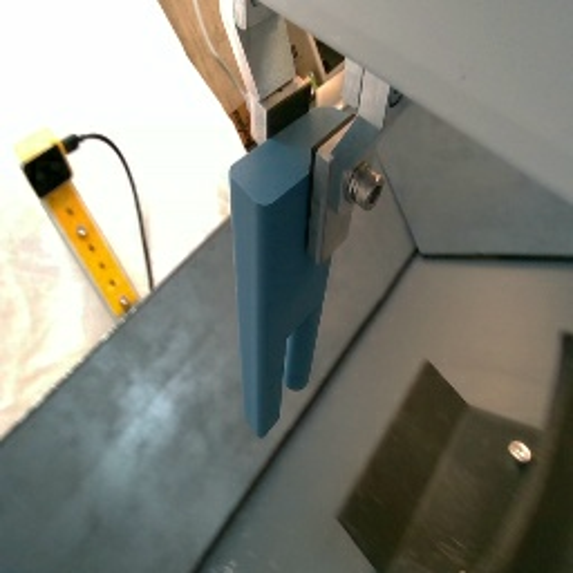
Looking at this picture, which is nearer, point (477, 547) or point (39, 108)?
point (477, 547)

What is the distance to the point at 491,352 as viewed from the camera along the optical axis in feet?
0.993

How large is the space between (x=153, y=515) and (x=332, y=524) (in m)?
0.167

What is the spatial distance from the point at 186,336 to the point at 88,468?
13.5 cm

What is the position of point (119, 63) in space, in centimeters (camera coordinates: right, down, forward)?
(-22.0, -23.2, 47.6)

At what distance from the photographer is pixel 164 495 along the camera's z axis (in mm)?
330

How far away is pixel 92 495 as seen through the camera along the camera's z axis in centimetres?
32.7

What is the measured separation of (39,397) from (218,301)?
25.1 centimetres

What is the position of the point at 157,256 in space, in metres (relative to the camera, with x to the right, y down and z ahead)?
(-0.180, -0.036, 0.515)

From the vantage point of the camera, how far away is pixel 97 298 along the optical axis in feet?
1.552

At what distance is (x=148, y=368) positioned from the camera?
379mm

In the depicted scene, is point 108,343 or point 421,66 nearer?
point 421,66

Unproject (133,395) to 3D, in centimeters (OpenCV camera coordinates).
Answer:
(-15.4, 8.4, 36.7)

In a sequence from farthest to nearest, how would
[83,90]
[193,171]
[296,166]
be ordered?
1. [193,171]
2. [83,90]
3. [296,166]

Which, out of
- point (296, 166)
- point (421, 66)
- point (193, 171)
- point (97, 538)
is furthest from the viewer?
point (193, 171)

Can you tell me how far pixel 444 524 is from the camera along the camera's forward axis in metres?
0.226

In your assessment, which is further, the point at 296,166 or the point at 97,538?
the point at 97,538

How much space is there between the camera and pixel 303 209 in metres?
0.132

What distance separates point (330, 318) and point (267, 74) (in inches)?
12.23

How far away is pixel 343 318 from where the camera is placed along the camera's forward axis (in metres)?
0.417

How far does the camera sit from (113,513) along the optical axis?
0.322 m

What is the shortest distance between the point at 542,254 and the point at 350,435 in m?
0.229
